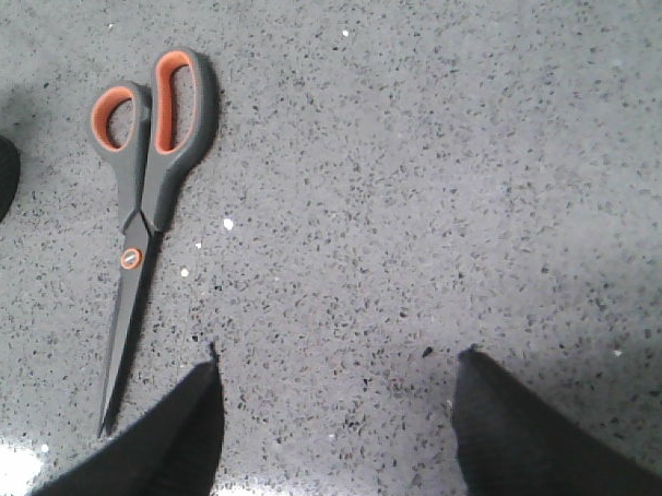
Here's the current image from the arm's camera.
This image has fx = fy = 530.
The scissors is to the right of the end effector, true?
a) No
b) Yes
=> a
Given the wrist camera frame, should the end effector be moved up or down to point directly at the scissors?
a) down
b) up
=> b
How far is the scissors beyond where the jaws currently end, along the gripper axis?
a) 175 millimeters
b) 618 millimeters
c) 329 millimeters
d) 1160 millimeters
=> a
